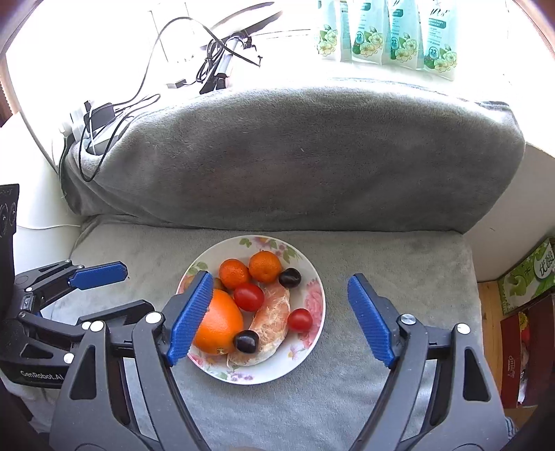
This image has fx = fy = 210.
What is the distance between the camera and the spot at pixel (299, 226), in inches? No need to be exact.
Around 12 in.
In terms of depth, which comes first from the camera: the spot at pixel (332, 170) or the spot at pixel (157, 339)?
The spot at pixel (157, 339) is nearer the lens.
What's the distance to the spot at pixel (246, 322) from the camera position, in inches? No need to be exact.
Somewhere near 9 in.
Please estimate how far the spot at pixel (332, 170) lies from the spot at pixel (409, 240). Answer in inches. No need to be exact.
It comes to 6 in.
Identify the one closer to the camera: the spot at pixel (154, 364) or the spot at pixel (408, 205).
Closer: the spot at pixel (154, 364)
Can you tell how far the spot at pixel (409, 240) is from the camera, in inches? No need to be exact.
Around 10 in.
